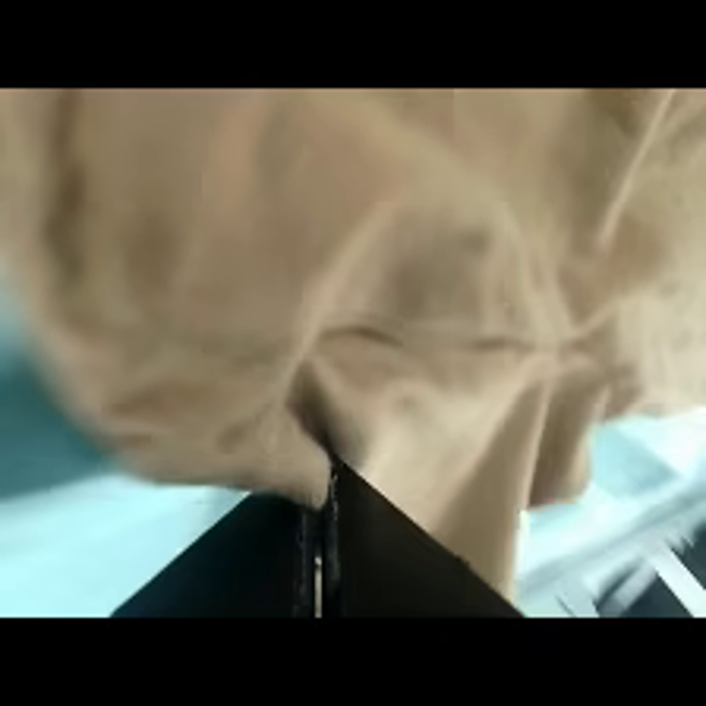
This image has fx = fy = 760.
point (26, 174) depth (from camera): 91 mm
